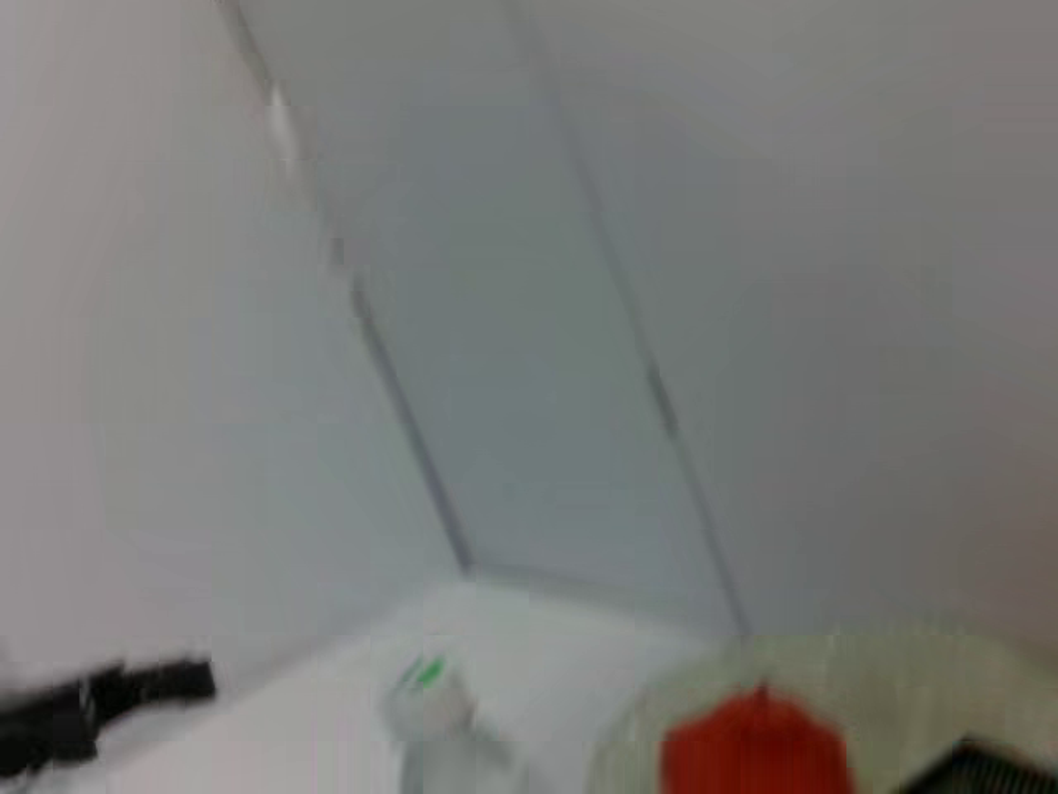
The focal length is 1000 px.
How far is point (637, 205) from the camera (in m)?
0.592
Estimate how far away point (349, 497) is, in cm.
96.4
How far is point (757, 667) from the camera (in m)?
0.548
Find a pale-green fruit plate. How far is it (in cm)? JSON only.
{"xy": [900, 659], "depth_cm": 52.3}
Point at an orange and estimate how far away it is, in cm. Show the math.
Pixel: (757, 755)
Edge pixels: (665, 739), (840, 739)
Span in the image = 840 − 665 = 175 px
True span ≈ 8.2 cm
Depth = focal length × true span ÷ span in the image = 1000 × 8.2 ÷ 175 = 46.9 cm
